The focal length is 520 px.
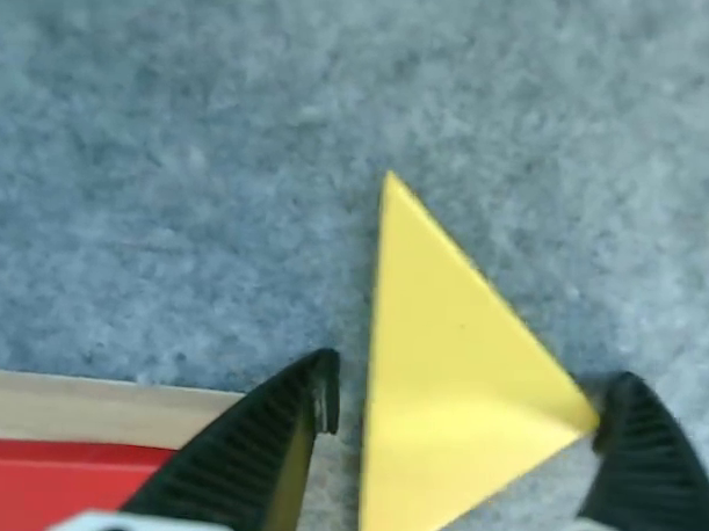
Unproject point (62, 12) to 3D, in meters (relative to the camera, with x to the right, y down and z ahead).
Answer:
(-0.054, -0.047, 0.098)

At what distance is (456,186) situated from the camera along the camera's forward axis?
103 mm

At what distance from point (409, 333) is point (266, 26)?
0.211 feet

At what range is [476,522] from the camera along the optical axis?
0.425 ft

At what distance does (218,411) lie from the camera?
11.4cm

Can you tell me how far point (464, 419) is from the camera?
110 mm

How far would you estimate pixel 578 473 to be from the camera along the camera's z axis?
12.3 cm

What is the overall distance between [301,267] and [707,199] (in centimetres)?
8.2

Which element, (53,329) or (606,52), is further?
(53,329)

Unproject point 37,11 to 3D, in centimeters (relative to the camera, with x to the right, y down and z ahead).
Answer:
(-5.8, -4.7, 9.9)

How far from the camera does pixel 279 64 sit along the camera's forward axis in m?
0.10

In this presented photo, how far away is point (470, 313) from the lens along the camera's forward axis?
103 millimetres

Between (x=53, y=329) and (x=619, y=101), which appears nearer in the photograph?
(x=619, y=101)

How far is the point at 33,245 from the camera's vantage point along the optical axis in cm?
11.4

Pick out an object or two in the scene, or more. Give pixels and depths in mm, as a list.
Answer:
- yellow triangle (447, 339): 105 mm
- grey-covered bench (160, 130): 104 mm
- red triangle (44, 484): 122 mm
- wooden tray (92, 398): 115 mm

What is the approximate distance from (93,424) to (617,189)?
0.12 metres

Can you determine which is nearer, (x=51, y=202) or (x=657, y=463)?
(x=657, y=463)

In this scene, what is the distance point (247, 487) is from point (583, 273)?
0.250 ft
